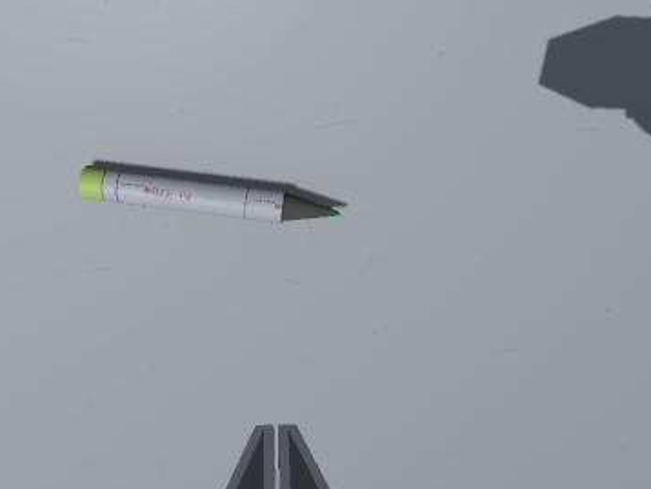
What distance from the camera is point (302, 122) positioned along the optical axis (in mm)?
286

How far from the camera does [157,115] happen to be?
29.0cm

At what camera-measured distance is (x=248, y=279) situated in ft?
1.119

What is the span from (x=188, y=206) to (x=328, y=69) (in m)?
0.088

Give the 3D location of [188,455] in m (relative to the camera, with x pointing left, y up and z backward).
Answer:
(0.092, -0.141, -0.436)

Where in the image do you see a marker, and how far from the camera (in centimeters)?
(197,195), 29.6 centimeters

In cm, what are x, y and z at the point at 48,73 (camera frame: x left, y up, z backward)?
(12.4, 7.6, -28.3)

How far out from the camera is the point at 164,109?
11.35 inches

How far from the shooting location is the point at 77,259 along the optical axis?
0.345 metres

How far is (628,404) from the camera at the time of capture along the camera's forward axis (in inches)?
14.38

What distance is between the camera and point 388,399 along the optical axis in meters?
0.383

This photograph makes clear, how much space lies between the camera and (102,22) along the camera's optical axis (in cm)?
26.7

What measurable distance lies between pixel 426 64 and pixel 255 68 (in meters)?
0.070
